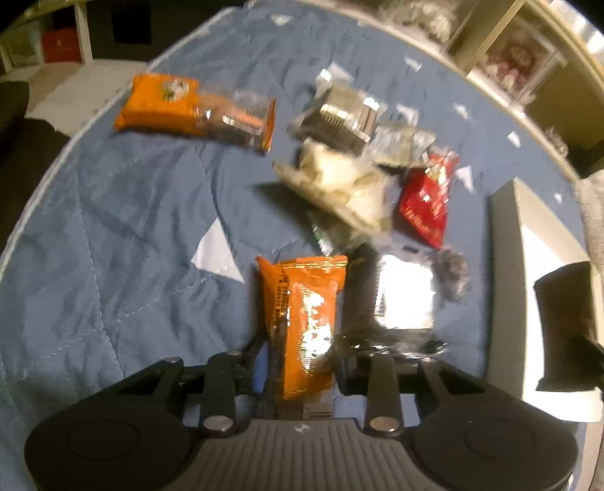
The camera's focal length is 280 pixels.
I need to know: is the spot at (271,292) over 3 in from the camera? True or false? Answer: True.
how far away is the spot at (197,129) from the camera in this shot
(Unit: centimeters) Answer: 19 cm.
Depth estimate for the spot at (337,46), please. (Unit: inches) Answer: 12 in.
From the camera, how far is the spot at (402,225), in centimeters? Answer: 24 cm.
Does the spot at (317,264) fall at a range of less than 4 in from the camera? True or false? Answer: False.
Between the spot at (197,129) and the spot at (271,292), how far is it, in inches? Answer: 6 in.
